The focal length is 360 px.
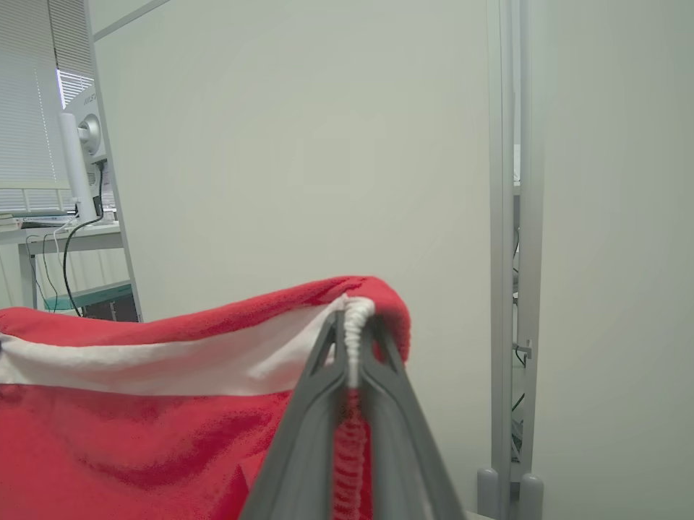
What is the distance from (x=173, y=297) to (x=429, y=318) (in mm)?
638

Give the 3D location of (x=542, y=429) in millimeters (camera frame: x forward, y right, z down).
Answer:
(578, 321, 279)

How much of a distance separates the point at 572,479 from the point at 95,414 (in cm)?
68.3

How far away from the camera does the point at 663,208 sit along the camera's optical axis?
1.522 feet

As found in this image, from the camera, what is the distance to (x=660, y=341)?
484mm

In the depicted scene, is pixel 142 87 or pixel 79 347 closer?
pixel 79 347

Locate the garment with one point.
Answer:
(126, 419)

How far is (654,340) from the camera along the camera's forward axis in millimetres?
488

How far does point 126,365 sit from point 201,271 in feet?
2.313

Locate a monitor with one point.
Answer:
(86, 151)

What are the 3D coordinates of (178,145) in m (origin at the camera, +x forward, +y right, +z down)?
(0.776, -0.371, -0.252)

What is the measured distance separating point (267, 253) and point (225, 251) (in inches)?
4.42

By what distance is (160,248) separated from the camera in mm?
874

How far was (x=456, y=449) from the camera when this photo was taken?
0.644 meters

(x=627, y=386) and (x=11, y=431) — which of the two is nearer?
(x=11, y=431)

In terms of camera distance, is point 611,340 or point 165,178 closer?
point 611,340

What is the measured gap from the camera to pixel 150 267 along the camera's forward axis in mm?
905

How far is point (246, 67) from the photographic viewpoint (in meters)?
0.648

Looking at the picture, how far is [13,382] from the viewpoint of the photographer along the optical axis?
0.216m
